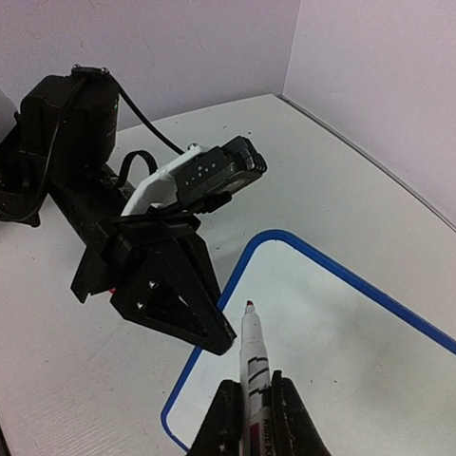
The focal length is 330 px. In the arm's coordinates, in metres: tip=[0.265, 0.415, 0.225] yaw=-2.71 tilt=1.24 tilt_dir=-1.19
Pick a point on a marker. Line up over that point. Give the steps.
Marker: at (253, 353)
Going straight down, the gripper lands at: (261, 392)
Gap right in the image ≈ -0.002 m
Gap up in the image ≈ 0.014 m
Image right, in the arm's axes = (cos(yaw), sin(yaw)) = (cos(-2.71), sin(-2.71)) = (-0.908, -0.418)
Image up, in the arm's axes = (-sin(yaw), cos(yaw)) = (0.418, -0.908)
Move = gap right · image right + gap up · image up = -0.002 · (-0.908, -0.418) + 0.014 · (0.418, -0.908) = (0.008, -0.012) m
New position = tip + move = (0.265, 0.415) + (0.008, -0.012) = (0.273, 0.403) m
Distance to move = √(0.008² + (-0.012)²) = 0.014 m
Lined up to begin with (within 0.02 m)? 0.014 < 0.02, so yes
